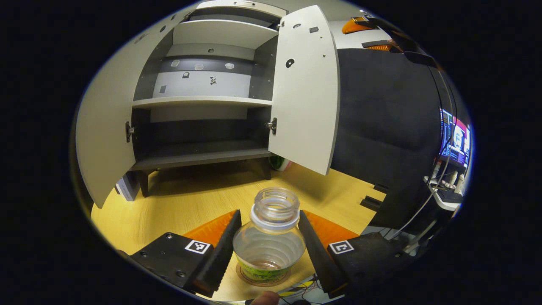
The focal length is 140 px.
### Checking: how far is the point at (x=317, y=65) from my camera right now?
24.9cm

### Checking: how far is the point at (x=202, y=244) from my camera right now?
6.2cm

### Checking: how far is the point at (x=262, y=210) from my camera right now?
9.0cm

### Checking: how far is the point at (x=277, y=256) from my camera right now?
7.2cm

### Checking: how far is the point at (x=330, y=122) from my camera right now?
25.5cm

### Checking: how far is the point at (x=311, y=134) from my camera right now?
30.3cm

### Quick one: depth of the point at (x=214, y=72)?
50.0cm

### How far would I have to move to get from the point at (x=311, y=134) to the point at (x=317, y=65) in a straight line?
20.4cm

